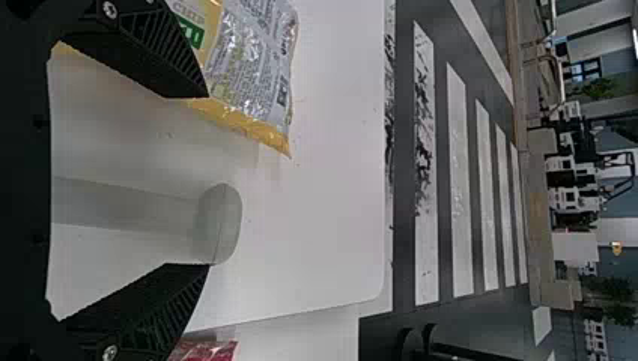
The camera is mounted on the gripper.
**What is the Euclidean distance between the spot at pixel [185, 148] and the spot at pixel [250, 116], in m? Return JSON.**
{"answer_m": 0.07}

**Compute the depth of the spot at pixel [401, 268] in camera coordinates. I need it in m. Return JSON.**
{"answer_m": 2.12}

**From the camera's point of view, which is nearer: the spot at pixel [464, 42] or the spot at pixel [185, 148]? Return JSON.**
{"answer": "spot at pixel [185, 148]"}

**Which has more distance from the camera: the spot at pixel [450, 36] or the spot at pixel [315, 337]? Return JSON.**
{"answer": "spot at pixel [450, 36]"}

**Could you figure out which of the spot at pixel [250, 116] and the spot at pixel [410, 26] is farther away? Return JSON.**
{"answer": "spot at pixel [410, 26]"}

